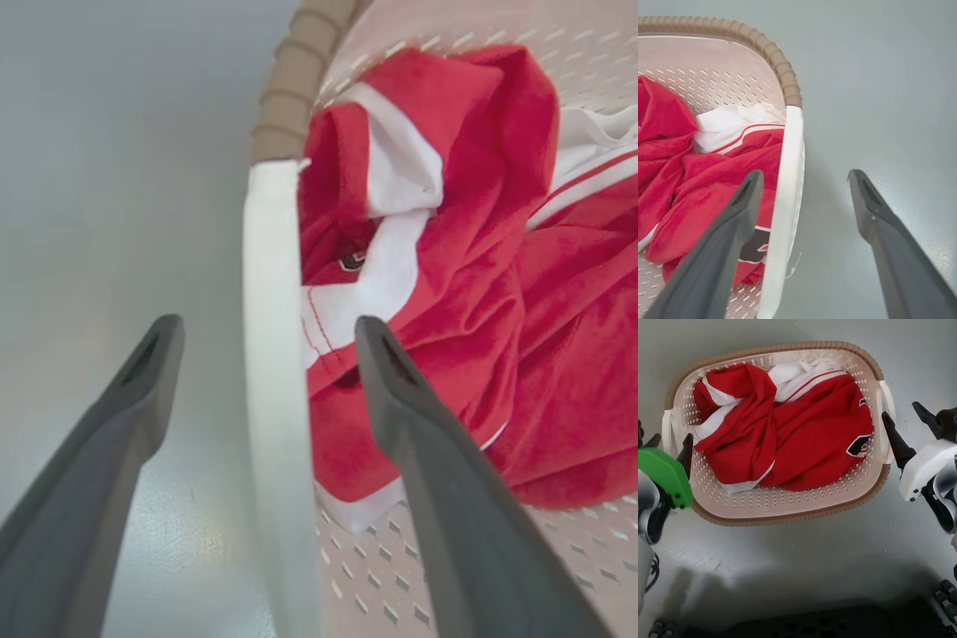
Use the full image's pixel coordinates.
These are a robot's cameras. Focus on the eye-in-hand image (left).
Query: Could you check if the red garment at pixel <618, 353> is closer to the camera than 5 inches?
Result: no
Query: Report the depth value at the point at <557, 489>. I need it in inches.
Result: about 8.5 inches
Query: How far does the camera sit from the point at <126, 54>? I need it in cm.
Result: about 19.5 centimetres
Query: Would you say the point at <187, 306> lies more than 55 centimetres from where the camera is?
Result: no
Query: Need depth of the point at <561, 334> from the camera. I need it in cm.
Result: about 20.6 centimetres
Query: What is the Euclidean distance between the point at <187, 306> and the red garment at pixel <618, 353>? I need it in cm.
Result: about 20.3 centimetres
